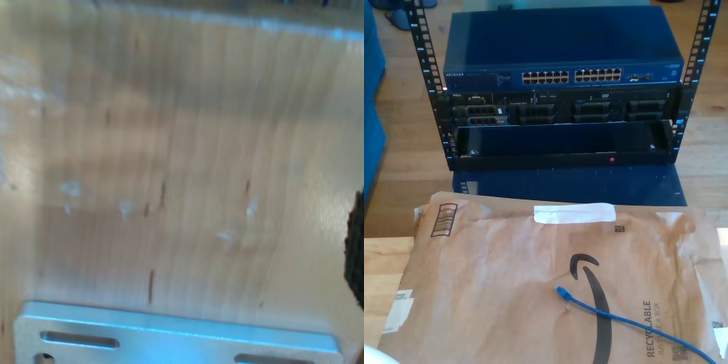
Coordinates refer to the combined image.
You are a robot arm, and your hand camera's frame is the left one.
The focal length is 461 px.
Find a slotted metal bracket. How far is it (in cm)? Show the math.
Location: (174, 334)
Opposite edges: (14, 332), (319, 332)
Apparent span = 319 - 14 = 305 px
True span ≈ 12.4 cm
Distance from the camera = focal length · true span / apparent span = 461 · 12.4 / 305 = 18.7 cm
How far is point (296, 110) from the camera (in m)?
0.144
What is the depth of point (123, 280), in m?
0.183
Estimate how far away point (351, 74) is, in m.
0.138
